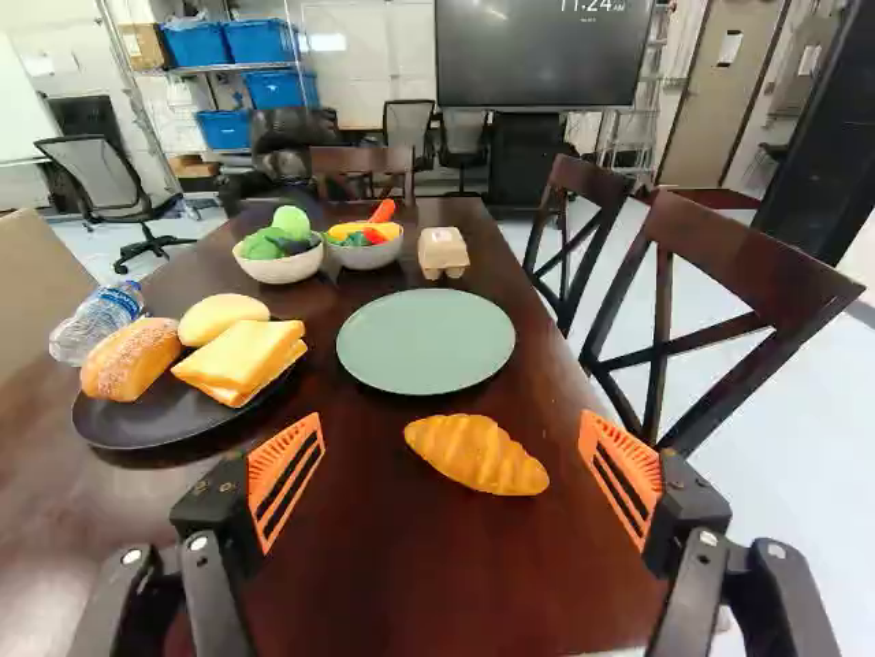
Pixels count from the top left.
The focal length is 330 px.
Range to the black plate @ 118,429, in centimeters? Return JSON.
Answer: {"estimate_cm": 35.2}
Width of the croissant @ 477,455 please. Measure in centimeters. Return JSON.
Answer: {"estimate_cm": 6.4}
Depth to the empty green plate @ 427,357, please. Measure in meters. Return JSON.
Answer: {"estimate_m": 0.447}
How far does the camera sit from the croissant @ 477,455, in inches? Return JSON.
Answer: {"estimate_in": 11.3}
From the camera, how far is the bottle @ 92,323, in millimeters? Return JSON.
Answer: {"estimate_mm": 436}
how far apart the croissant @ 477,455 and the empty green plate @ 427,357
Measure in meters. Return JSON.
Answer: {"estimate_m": 0.187}
